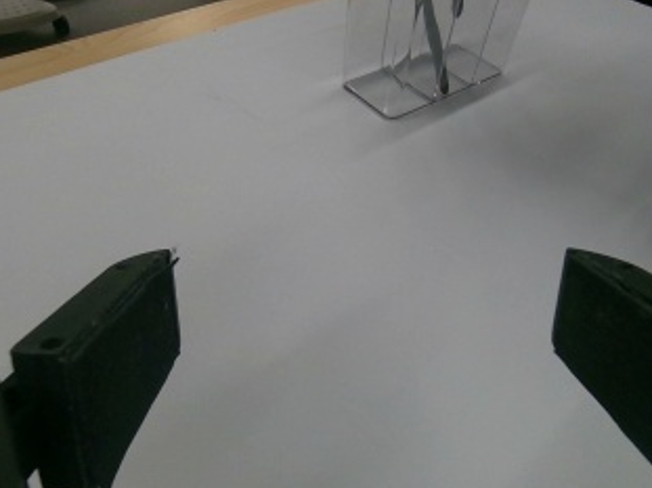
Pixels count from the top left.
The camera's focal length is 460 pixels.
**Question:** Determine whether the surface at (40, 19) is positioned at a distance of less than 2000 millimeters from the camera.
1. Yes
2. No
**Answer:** 1.

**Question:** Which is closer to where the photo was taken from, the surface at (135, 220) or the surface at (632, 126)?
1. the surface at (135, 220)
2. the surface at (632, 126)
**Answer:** 1.

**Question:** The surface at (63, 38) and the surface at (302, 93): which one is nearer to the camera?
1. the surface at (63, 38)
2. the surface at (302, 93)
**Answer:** 2.

